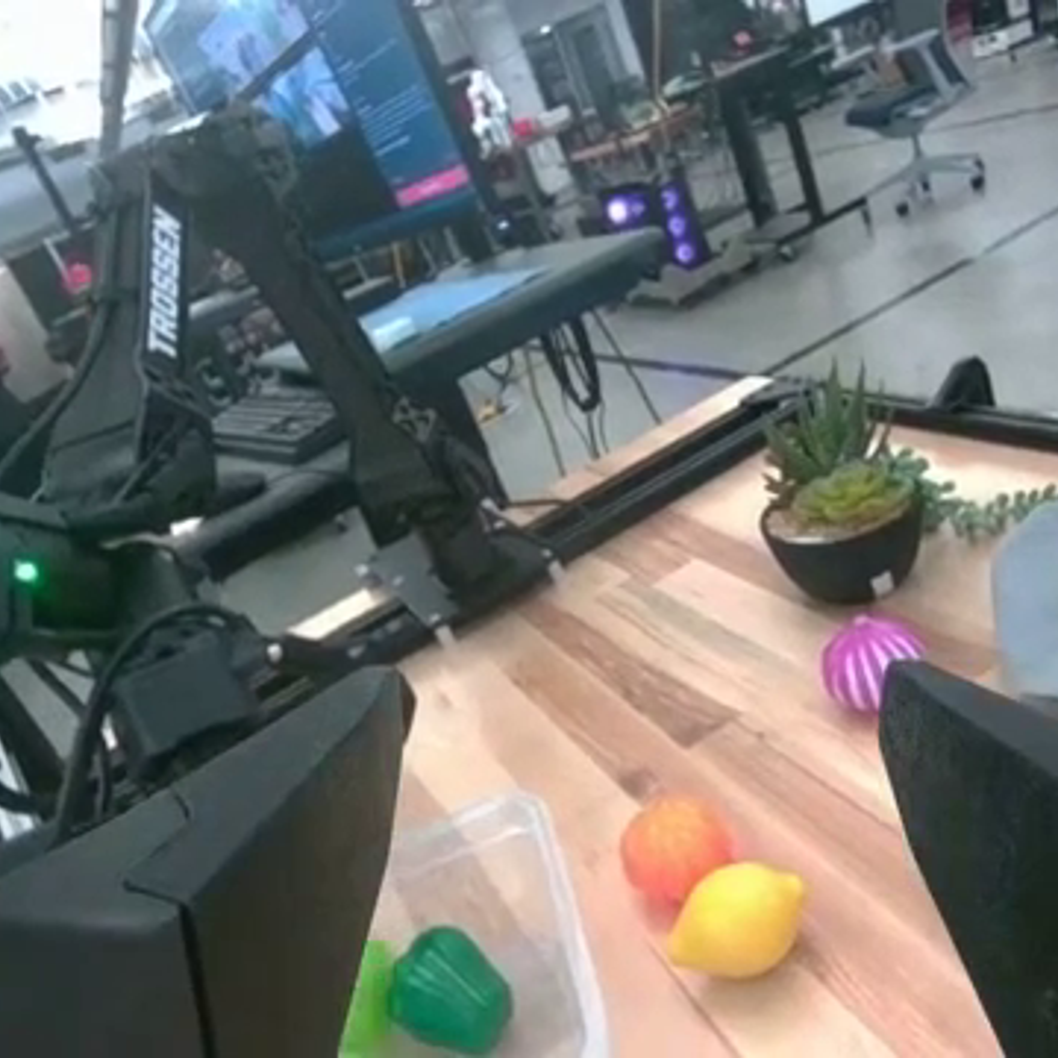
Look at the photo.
Do you think the lemon is too wide for the gripper fingers if they open to 0.03 m?
a: No
b: Yes
=> b
choose left or right: which way must the lemon move to be horizontally centred in the image?
a: left
b: right
=> a
